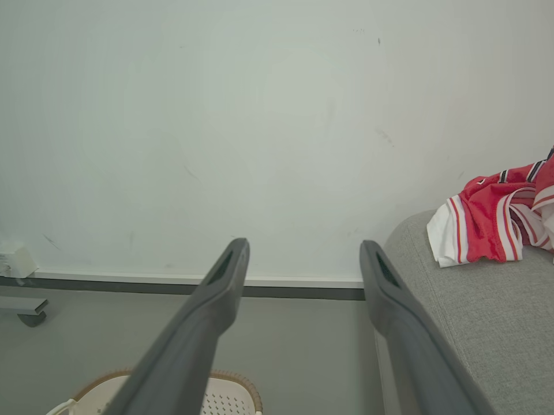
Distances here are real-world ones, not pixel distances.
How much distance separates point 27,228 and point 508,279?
43.96 inches

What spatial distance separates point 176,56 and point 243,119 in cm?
16.3

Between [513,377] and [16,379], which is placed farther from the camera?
[16,379]

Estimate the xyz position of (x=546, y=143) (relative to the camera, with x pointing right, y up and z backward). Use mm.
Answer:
(519, 127, -483)

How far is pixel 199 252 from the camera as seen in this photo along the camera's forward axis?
762 millimetres

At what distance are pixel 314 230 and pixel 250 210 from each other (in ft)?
0.519

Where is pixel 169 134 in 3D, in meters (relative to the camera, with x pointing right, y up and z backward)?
(-0.229, 0.155, -0.636)

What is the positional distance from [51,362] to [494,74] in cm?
112.5

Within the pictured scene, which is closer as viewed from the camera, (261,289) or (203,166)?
(203,166)

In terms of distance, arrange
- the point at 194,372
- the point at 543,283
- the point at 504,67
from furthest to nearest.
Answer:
the point at 504,67 > the point at 543,283 > the point at 194,372

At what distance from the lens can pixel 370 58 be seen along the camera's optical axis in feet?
1.631

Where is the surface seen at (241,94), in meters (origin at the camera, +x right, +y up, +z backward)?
(-0.068, 0.219, -0.571)

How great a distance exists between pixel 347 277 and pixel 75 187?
723 mm

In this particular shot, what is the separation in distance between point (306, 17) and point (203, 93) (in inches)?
9.34

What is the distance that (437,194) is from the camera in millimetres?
570

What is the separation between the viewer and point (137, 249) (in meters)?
0.799

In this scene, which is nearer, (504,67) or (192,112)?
(504,67)

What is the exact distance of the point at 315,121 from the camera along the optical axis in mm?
563

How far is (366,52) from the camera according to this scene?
494 mm

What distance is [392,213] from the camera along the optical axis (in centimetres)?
60.9

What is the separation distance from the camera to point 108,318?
78.9 cm

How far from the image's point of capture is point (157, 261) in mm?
804

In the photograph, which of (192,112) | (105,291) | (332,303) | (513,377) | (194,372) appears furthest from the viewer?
(105,291)
